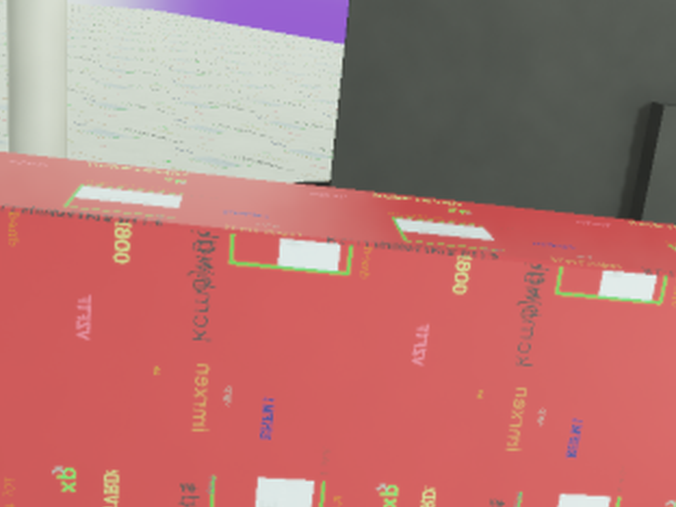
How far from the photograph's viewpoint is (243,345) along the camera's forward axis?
224 mm

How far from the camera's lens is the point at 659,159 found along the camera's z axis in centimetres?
90.3

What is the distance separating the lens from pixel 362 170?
892 millimetres

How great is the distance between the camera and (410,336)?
8.90 inches

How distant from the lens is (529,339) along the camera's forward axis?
228 mm
